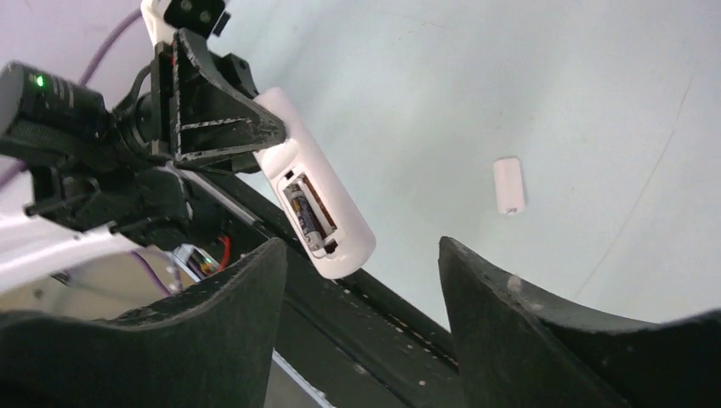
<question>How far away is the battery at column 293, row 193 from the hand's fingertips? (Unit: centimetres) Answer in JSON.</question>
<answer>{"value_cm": 10.6}</answer>
